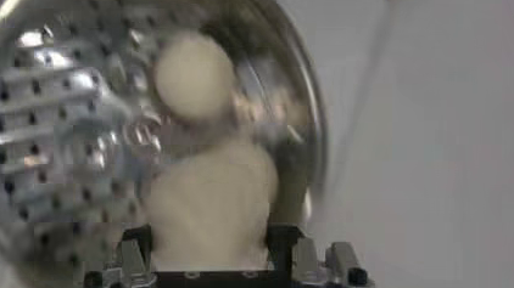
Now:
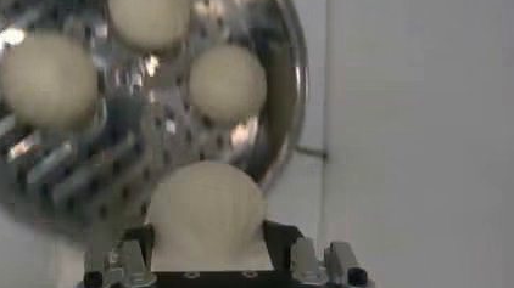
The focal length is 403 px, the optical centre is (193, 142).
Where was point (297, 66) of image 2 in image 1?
[311, 187]
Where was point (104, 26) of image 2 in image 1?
[145, 79]
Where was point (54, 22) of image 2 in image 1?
[102, 58]
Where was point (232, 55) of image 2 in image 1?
[253, 152]
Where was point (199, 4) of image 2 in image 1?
[239, 96]
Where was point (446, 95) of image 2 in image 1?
[432, 262]
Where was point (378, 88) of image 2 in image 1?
[368, 228]
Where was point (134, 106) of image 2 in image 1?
[143, 165]
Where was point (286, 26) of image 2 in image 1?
[313, 146]
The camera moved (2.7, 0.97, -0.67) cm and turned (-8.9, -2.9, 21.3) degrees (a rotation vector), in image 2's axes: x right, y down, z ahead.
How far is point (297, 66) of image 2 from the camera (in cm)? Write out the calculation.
In image 1: (311, 187)
Lens distortion: small
With the camera's turn undone = (311, 187) rotated by (8.9, 2.9, -21.3) degrees = (330, 75)
Shift in x = 330 - 297 = 33 px
Pixels from centre = 330 - 193 = 137 px
Depth = (focal length * move right - pixels from centre * move ahead) / shift = (403 * 2.7 - 137 * (-0.67)) / 33 = (1088.1 - (-91.79)) / 33 = 1179.89 / 33 = 35.8 cm
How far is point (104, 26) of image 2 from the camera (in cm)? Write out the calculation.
In image 1: (145, 79)
Lens distortion: small
With the camera's turn undone = (145, 79) rotated by (8.9, 2.9, -21.3) degrees = (132, 34)
Shift in x = 132 - 104 = 28 px
Pixels from centre = 132 - 193 = -61 px
Depth = (focal length * move right - pixels from centre * move ahead) / shift = (403 * 2.7 - (-61) * (-0.67)) / 28 = (1088.1 - 40.87) / 28 = 1047.23 / 28 = 37.4 cm
